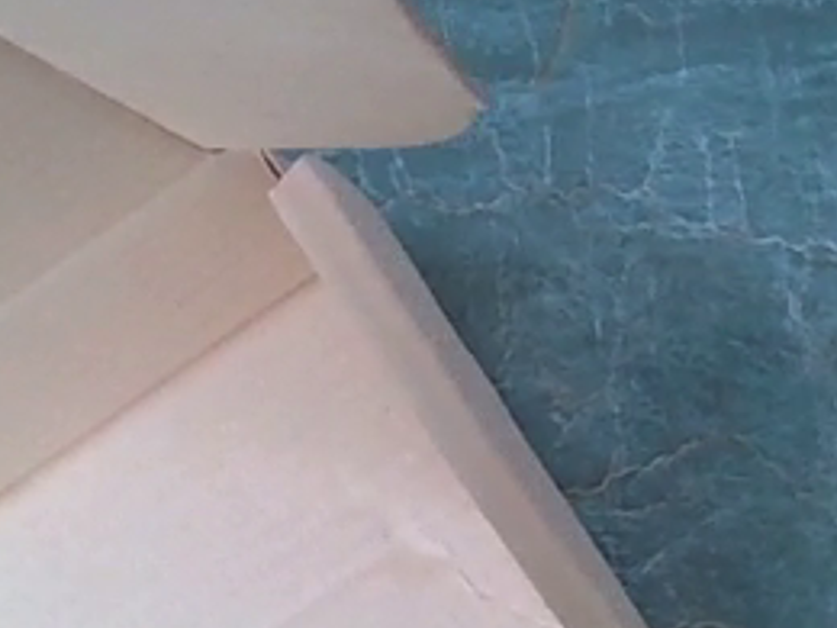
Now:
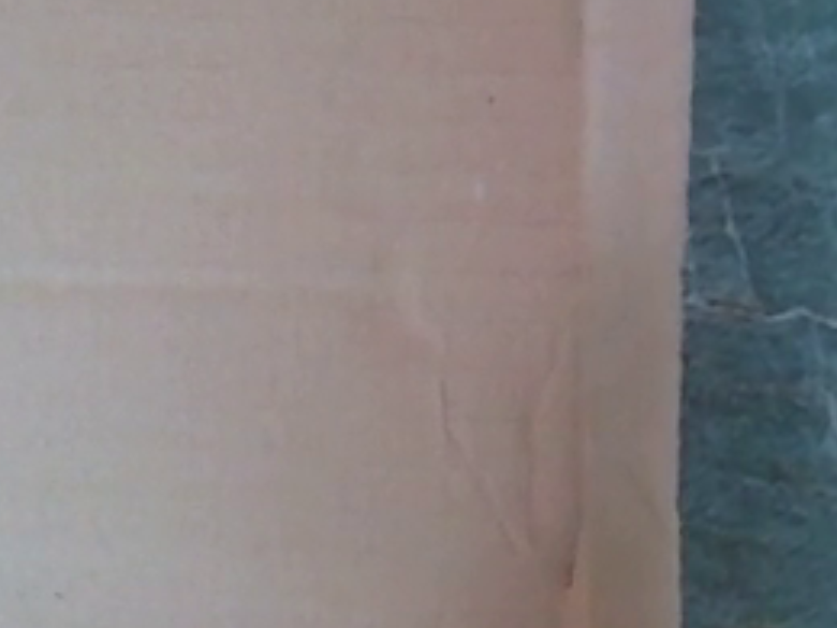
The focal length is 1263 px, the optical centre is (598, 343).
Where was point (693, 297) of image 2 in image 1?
[710, 223]
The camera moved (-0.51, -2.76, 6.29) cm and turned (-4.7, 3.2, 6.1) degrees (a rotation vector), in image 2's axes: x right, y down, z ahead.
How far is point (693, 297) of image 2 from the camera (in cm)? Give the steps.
Same point in image 1: (710, 223)
Lens distortion: small
Without the rotation = (710, 223) rotated by (4.7, -3.2, -6.1) degrees = (621, 110)
Disparity in y = 110 - 297 = -187 px
Pixels from centre = 110 - 343 = -233 px
Depth = (focal length × move down - pixels from centre × move ahead) / disparity = (1263 × (-2.76) - (-233) × 6.29) / (-187) = (-3485.88 - (-1465.57)) / (-187) = -2020.31 / (-187) = 10.8 cm
